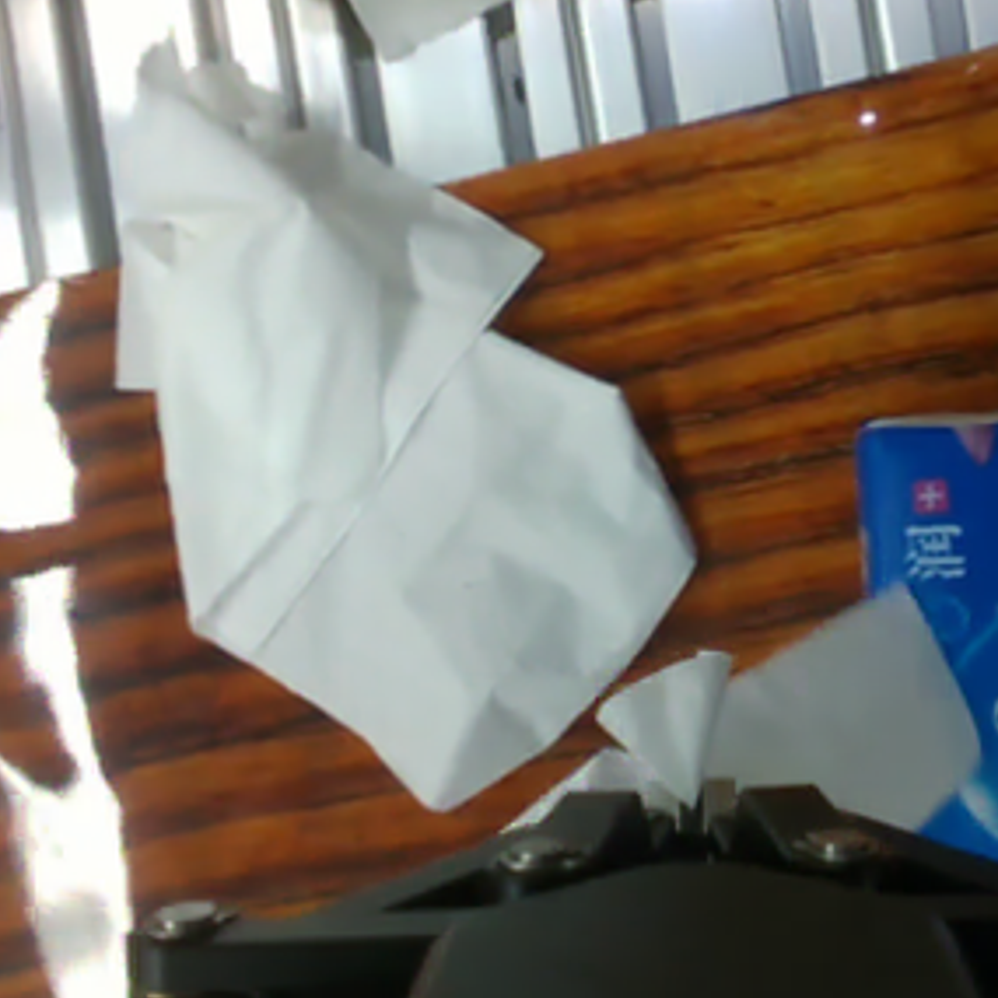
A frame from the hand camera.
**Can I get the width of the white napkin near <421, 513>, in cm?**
17.2 cm.

